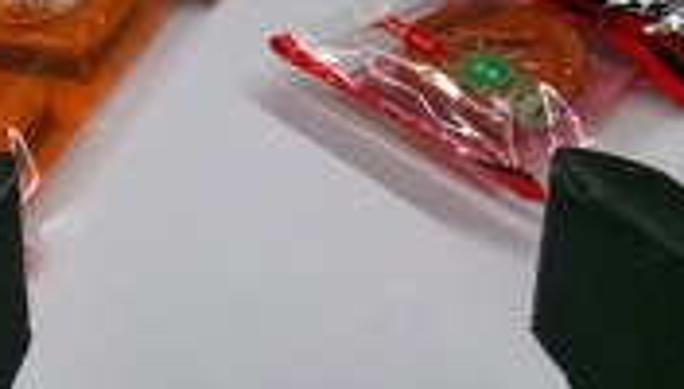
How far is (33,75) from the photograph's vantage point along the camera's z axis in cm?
29.7

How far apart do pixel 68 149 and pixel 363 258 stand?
0.115m

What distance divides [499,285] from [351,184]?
5.8 cm

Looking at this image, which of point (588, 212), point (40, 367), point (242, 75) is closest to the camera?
point (588, 212)

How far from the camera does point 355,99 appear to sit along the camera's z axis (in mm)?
286

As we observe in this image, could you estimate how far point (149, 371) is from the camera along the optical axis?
0.225 m

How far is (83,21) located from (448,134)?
149 mm

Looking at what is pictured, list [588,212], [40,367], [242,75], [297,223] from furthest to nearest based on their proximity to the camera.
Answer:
[242,75] → [297,223] → [40,367] → [588,212]

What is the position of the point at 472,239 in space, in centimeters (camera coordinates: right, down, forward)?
(3.7, 1.3, 26.1)

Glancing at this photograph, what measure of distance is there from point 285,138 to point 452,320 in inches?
3.64

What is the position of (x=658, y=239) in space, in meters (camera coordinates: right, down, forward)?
(0.029, 0.004, 0.084)

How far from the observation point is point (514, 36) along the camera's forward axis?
29.9 centimetres

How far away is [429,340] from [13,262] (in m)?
0.159

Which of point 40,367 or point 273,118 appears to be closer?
point 40,367

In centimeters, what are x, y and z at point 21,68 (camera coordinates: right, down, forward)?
(-11.9, -4.7, 29.8)

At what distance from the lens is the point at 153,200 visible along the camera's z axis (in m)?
0.273

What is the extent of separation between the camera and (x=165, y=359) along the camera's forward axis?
0.228 m

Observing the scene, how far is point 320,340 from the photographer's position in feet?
0.764

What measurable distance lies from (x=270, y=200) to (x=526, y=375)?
94mm

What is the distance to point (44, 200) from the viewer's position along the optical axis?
273mm

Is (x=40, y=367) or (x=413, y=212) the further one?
(x=413, y=212)

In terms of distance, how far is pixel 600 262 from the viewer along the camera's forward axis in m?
0.093

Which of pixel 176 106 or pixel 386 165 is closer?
pixel 386 165
